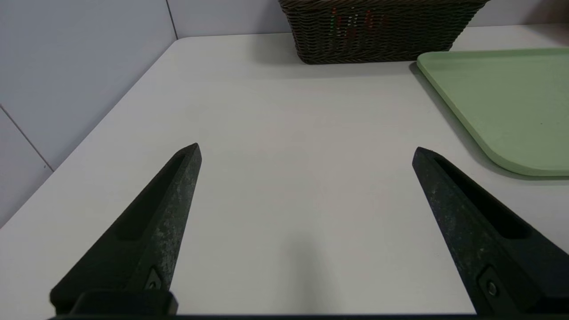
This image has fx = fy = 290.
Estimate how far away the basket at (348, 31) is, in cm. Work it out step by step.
Physical size ≈ 24.3 cm
Opposite edges: (292, 32), (461, 32)
Size in the image = 461 - 292 = 169 px
Depth = focal length * physical size / size in the image = 290 * 24.3 / 169 = 41.7 cm
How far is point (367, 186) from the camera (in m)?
0.25
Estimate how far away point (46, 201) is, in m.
0.26
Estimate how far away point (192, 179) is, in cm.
11.2
